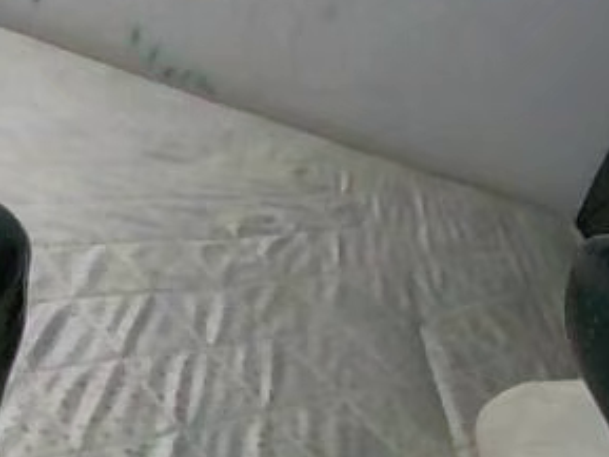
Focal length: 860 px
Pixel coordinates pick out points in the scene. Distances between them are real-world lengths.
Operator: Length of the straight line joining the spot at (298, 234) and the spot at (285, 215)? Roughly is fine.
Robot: roughly 4 cm
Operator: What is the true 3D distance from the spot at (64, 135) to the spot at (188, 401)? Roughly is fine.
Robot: roughly 51 cm
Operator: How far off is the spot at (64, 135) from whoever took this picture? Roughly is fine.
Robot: roughly 111 cm
